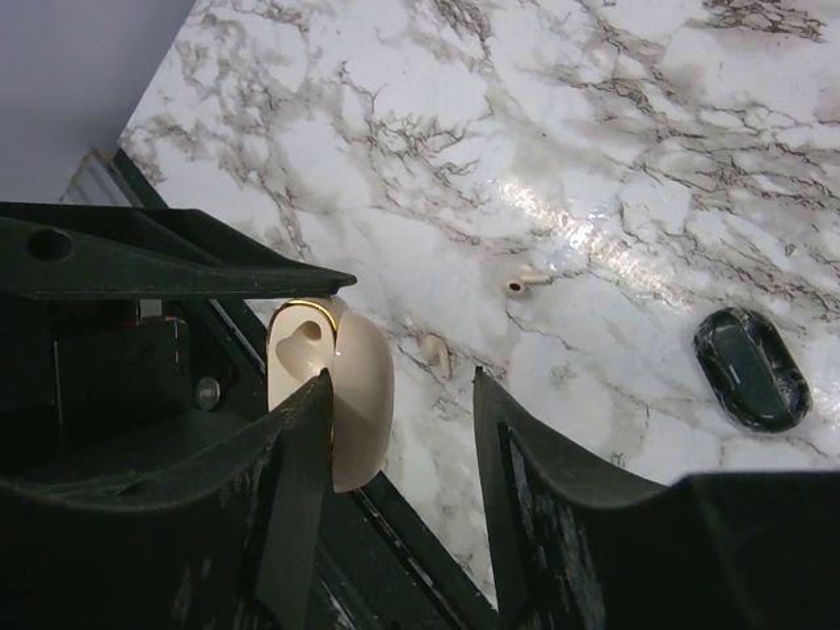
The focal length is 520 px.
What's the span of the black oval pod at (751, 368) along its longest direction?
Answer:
about 66mm
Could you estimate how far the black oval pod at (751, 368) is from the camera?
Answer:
about 256mm
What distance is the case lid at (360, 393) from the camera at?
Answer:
about 149mm
